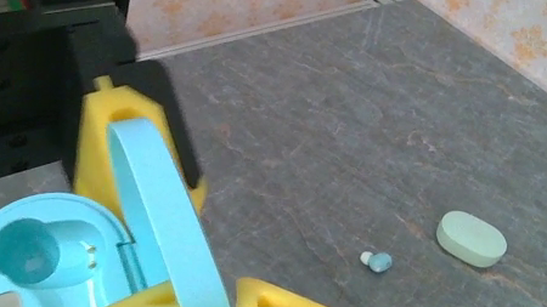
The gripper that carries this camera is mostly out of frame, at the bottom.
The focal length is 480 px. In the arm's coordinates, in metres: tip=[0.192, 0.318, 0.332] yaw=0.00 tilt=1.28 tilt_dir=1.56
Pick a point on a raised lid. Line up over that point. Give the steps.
Raised lid: pixel (154, 202)
Going straight down, the gripper lands at: (228, 303)
Gap right in the picture ≈ -0.013 m
Gap up in the picture ≈ 0.006 m
Picture right, in the arm's axes = (cos(yaw), sin(yaw)) = (cos(0.00), sin(0.00)) = (1.000, 0.000)
Picture up, in the arm's axes = (-sin(yaw), cos(yaw)) = (0.000, 1.000)
Move = gap right × picture right + gap up × picture up = -0.013 × (1.000, 0.000) + 0.006 × (0.000, 1.000) = (-0.013, 0.006) m
New position = tip + move = (0.192, 0.318) + (-0.013, 0.006) = (0.179, 0.324) m
Distance to move = √((-0.013)² + 0.006²) = 0.014 m
Already lined up (within 0.02 m)? 0.014 < 0.02, so yes
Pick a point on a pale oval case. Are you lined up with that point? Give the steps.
Pale oval case: pixel (472, 238)
Going straight down, the gripper lands at: (228, 303)
Gap right in the picture ≈ 0.235 m
Gap up in the picture ≈ 0.208 m
Picture right, in the arm's axes = (cos(yaw), sin(yaw)) = (cos(0.00), sin(0.00)) = (1.000, 0.000)
Picture up, in the arm's axes = (-sin(yaw), cos(yaw)) = (0.000, 1.000)
Move = gap right × picture right + gap up × picture up = 0.235 × (1.000, 0.000) + 0.208 × (0.000, 1.000) = (0.235, 0.208) m
New position = tip + move = (0.192, 0.318) + (0.235, 0.208) = (0.427, 0.526) m
Distance to move = √(0.235² + 0.208²) = 0.314 m
Lined up (within 0.02 m)? 0.314 ≥ 0.02, so no
